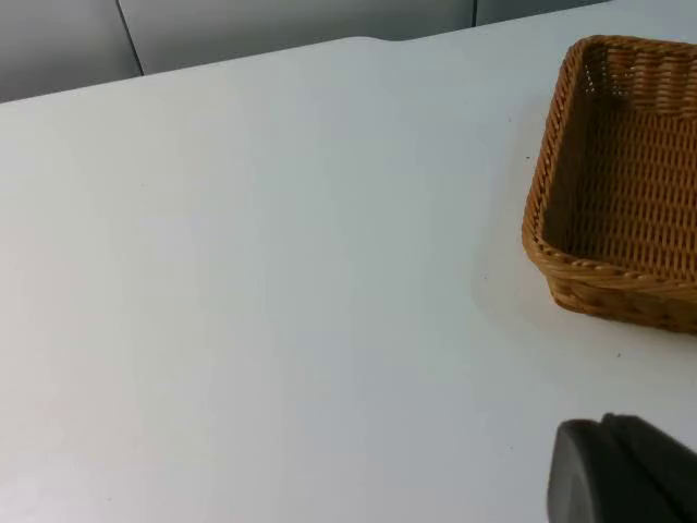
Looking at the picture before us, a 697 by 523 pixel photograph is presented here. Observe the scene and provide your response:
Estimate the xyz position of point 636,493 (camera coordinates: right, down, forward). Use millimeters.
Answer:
(37, 29, 89)

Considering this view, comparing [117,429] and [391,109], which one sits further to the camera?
[391,109]

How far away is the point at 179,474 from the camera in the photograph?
0.43 m

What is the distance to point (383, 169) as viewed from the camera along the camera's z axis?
613mm

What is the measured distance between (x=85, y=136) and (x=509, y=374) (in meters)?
0.48

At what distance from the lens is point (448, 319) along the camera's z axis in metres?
0.50

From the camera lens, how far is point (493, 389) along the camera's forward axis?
0.46 meters

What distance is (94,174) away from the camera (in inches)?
25.14

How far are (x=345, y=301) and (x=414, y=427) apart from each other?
118 millimetres

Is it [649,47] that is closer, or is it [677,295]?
[677,295]

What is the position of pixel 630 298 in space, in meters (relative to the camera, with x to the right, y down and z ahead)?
(0.187, 0.017, 0.454)

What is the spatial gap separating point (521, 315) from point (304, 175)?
240 millimetres

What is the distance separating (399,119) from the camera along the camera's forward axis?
660 mm

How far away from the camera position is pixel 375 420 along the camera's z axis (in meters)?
0.45

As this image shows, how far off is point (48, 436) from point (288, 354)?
0.17 metres

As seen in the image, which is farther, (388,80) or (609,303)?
(388,80)

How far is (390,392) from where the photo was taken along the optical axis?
461 mm

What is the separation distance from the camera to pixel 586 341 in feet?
1.56

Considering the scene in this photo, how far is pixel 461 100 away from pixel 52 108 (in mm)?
431

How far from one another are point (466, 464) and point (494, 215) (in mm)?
225

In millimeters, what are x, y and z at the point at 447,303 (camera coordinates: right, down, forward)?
(72, 23, 506)
